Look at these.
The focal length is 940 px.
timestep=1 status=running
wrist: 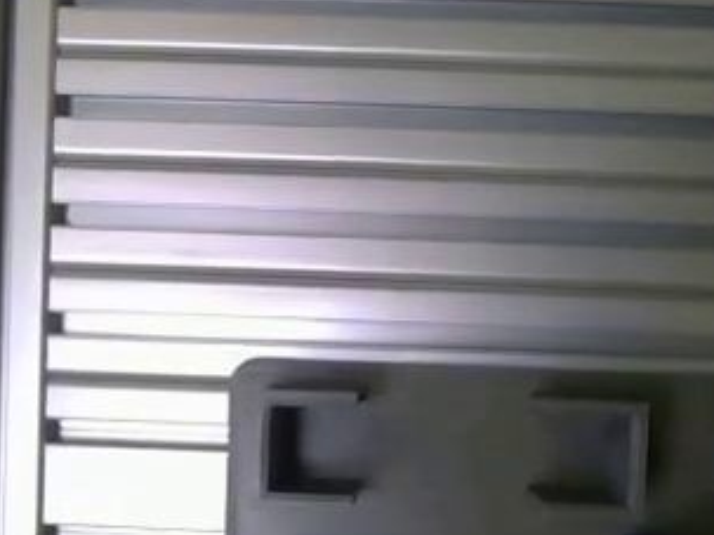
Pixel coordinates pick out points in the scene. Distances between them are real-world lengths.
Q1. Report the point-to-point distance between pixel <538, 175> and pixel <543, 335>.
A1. 2.3 inches

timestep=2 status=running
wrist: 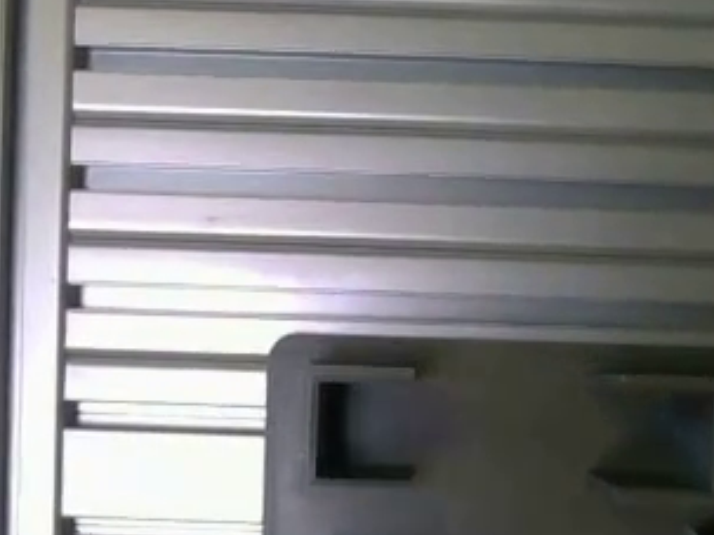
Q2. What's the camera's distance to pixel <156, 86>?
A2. 12.7 inches

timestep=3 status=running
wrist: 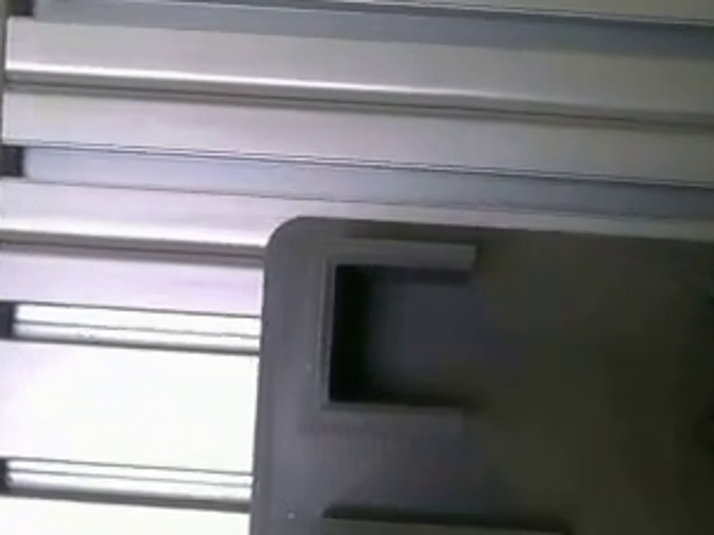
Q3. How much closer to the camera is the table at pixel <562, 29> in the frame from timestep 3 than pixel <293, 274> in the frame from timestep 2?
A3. 3.0 inches

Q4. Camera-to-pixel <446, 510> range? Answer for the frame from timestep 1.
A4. 12.8 inches

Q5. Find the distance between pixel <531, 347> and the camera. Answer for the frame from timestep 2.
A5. 12.0 inches

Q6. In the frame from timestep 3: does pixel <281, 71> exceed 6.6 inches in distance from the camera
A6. Yes

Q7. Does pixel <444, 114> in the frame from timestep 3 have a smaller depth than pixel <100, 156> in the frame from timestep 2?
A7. Yes

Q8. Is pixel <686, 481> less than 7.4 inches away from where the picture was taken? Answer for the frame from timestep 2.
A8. No

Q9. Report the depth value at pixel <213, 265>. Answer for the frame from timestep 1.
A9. 13.6 inches

